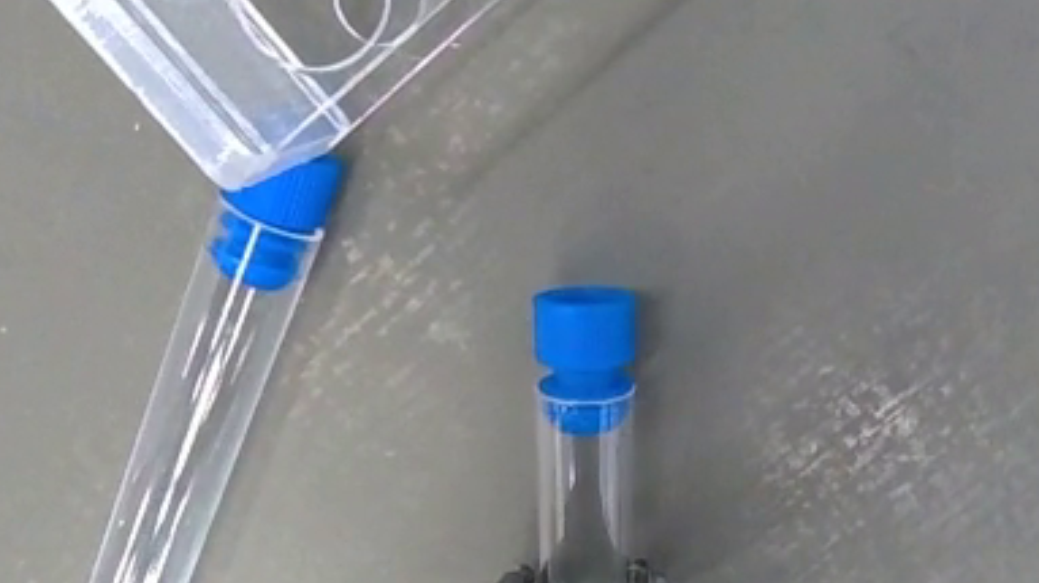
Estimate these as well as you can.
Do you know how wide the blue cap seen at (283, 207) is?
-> 0.012 m
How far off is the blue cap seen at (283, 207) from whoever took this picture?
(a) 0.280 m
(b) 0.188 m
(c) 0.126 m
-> c
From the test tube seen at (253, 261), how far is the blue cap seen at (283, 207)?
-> 0.008 m
